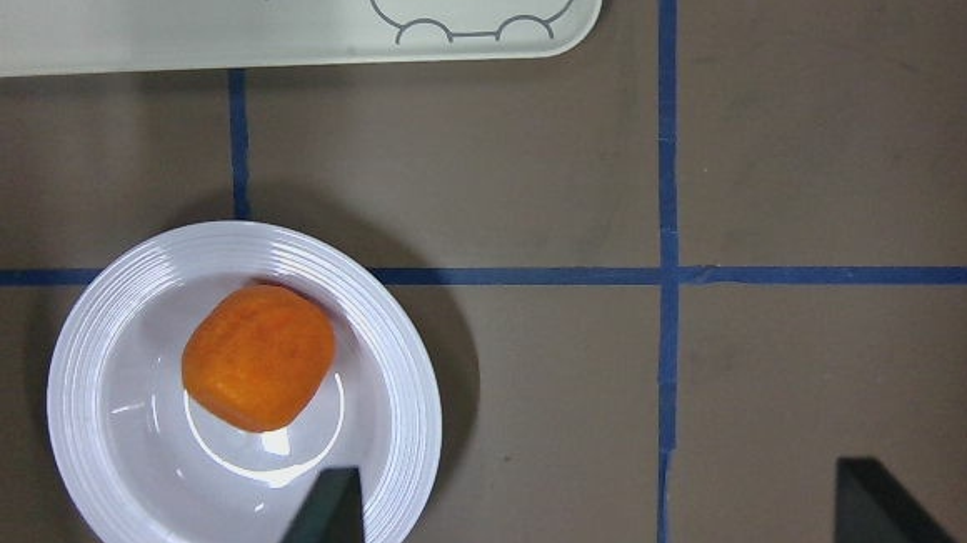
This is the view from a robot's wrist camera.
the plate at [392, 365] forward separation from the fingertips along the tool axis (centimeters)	25.7
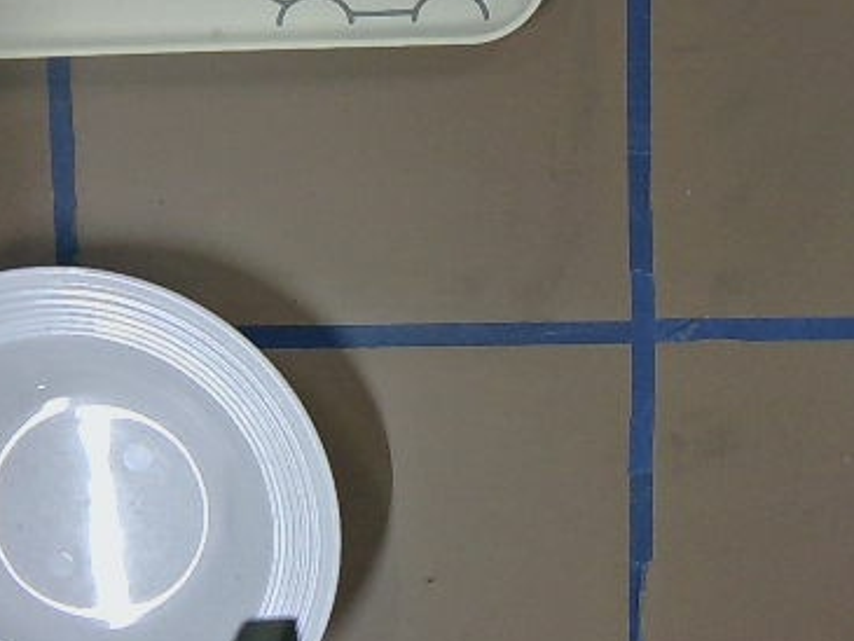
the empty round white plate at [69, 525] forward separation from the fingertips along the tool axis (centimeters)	30.0
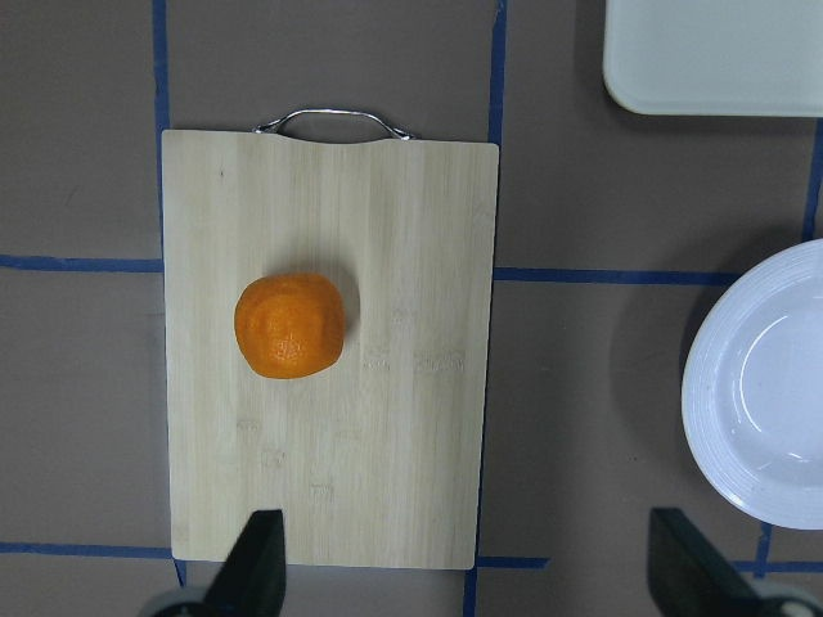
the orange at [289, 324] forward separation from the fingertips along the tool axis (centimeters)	22.3
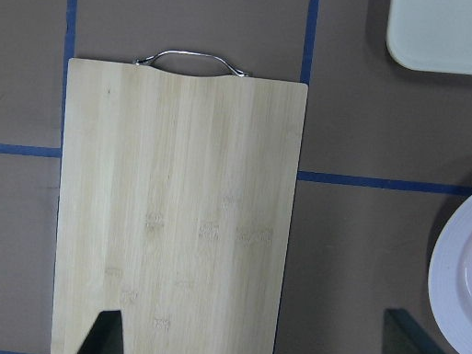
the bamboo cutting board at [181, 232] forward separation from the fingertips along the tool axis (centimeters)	28.9
